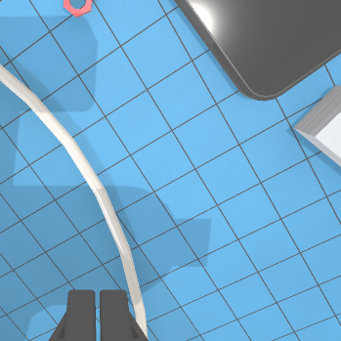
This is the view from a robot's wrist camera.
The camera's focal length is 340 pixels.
Question: Can you measure the spot at <217, 64> to the spot at <22, 110> (centimetres)? A rough figure will do.
Answer: 8 cm

Question: In this picture, how far from the camera is the spot at <185, 20> (centimetres)? A rough figure will do.
Answer: 13 cm

Question: How far away from the viewer does the spot at <250, 95> sit (centimetres)? A rough figure will do.
Answer: 13 cm

Question: How far back from the lens is the spot at <217, 64> (centimetres)? A rough figure will do.
Answer: 13 cm

